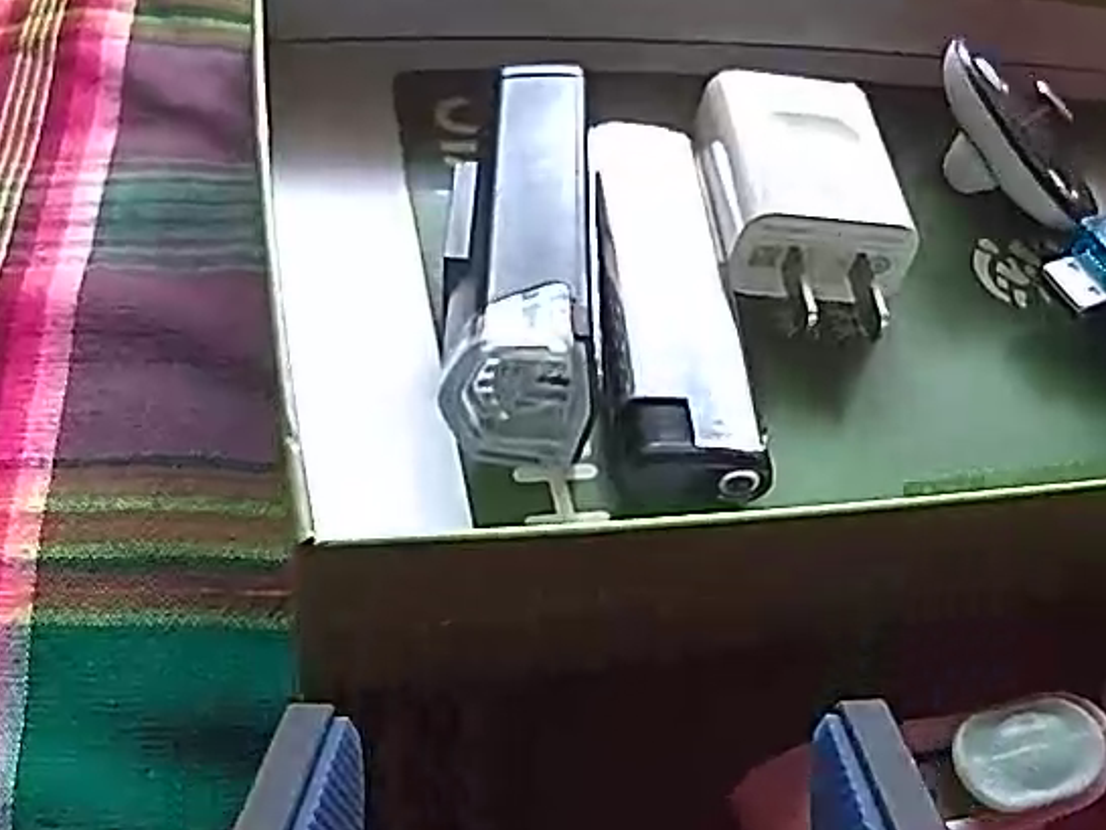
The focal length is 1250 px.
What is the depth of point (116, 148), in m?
0.219
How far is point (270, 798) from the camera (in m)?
0.101
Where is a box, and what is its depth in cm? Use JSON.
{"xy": [906, 531], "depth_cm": 15.3}
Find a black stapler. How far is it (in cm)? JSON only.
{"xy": [691, 357], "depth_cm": 19.2}
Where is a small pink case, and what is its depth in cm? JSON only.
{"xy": [1028, 754], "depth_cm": 14.7}
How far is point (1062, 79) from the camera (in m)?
0.287
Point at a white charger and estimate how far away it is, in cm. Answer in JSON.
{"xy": [805, 207], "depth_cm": 20.6}
